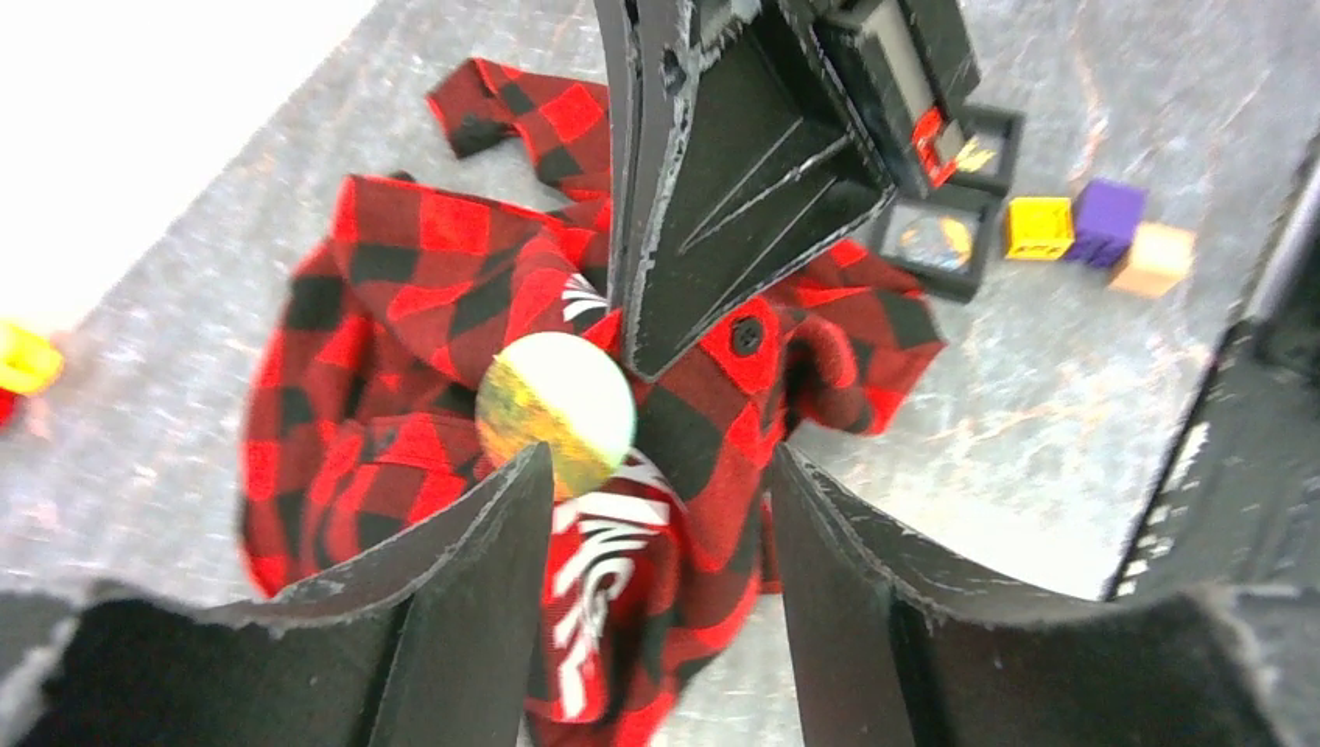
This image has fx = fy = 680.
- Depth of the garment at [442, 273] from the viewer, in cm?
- approx. 38.1cm
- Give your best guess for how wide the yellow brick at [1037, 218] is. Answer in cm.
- approx. 3.9cm
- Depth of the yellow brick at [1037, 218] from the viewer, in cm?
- approx. 41.7cm
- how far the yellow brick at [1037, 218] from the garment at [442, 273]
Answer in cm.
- approx. 36.2cm
